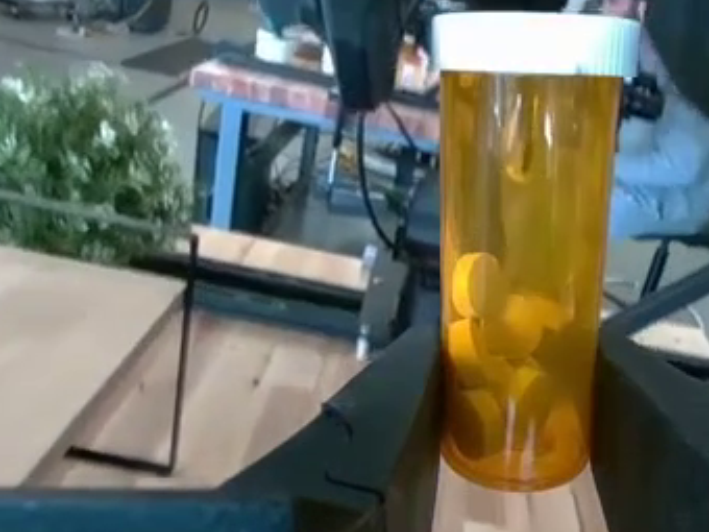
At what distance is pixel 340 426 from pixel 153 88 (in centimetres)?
427.8

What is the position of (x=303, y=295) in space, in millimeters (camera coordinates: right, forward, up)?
(-49, 703, -29)

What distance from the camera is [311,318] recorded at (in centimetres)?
67.2

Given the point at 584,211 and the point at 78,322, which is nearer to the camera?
the point at 584,211

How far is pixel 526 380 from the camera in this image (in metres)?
0.089

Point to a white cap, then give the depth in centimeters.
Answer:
(536,44), 7.7 centimeters

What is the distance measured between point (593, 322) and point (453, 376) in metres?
0.021

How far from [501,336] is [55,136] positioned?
0.496 metres

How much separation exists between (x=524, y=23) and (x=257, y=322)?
2.013ft

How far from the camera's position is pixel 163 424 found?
53.3 centimetres

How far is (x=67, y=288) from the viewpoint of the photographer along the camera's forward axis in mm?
402

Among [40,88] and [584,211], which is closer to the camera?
[584,211]

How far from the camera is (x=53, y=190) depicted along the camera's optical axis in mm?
516

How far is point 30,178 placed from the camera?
50.4cm

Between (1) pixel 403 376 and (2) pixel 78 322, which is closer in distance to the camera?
(1) pixel 403 376

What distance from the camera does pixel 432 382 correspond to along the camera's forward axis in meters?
0.088

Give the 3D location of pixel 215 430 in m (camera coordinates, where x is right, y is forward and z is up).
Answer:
(-0.101, 0.533, -0.123)

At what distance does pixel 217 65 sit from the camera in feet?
5.419
